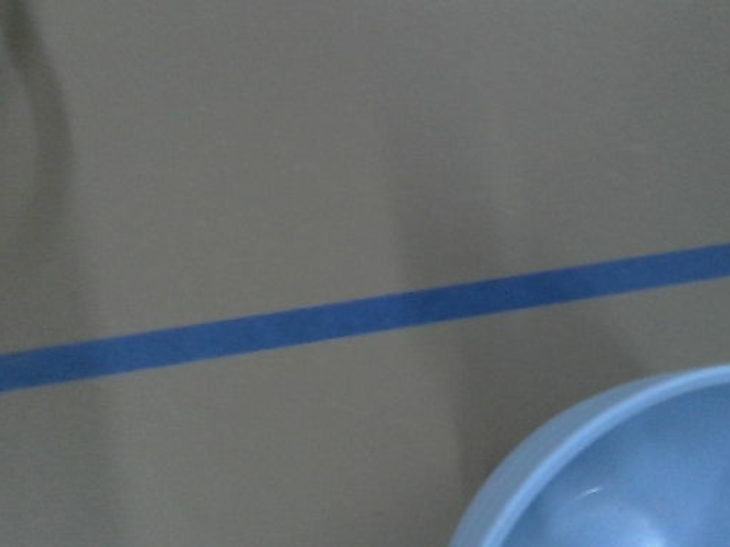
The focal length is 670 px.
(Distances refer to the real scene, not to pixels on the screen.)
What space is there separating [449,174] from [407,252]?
0.98 inches

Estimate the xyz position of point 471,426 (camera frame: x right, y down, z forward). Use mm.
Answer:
(31, 44, 193)

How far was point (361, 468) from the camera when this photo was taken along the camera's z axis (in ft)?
0.621

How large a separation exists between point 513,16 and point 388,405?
0.375 feet

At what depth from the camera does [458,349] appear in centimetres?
19.1

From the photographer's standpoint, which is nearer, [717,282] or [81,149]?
[81,149]

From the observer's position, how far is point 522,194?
0.627 feet

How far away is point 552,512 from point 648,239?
8.4 cm

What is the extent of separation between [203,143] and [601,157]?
0.112m

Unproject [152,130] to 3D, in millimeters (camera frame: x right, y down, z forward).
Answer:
(-55, -37, 178)

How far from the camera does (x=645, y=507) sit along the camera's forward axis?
177 mm

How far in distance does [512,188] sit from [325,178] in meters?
0.053

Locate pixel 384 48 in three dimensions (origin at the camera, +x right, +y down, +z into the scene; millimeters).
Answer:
(5, -61, 184)

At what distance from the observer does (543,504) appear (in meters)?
0.175

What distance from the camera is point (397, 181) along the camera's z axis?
186 millimetres

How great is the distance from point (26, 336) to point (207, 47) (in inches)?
3.50

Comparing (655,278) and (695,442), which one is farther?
(655,278)

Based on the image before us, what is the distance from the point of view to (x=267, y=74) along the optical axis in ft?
0.592

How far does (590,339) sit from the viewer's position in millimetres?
196

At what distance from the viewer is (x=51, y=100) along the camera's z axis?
174mm

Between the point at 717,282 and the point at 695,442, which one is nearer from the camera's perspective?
the point at 695,442
